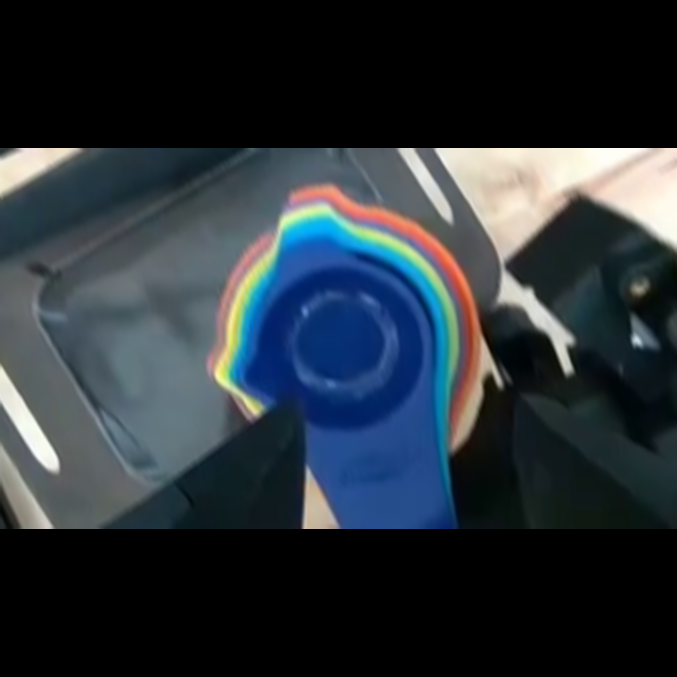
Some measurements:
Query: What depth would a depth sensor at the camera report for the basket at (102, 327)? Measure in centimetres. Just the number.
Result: 32.5
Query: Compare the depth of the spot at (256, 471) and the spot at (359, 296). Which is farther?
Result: spot at (359, 296)
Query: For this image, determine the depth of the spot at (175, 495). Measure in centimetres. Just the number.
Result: 7.2
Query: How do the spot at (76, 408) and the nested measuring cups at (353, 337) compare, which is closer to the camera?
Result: nested measuring cups at (353, 337)
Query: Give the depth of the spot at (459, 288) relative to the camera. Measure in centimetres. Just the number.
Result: 19.4
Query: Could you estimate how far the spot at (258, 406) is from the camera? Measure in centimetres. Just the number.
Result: 20.1
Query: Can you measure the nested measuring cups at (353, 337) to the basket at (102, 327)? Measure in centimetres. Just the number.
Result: 18.1
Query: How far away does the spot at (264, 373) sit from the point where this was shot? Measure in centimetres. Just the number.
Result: 19.4
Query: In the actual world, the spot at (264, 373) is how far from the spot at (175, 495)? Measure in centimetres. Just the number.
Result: 12.2
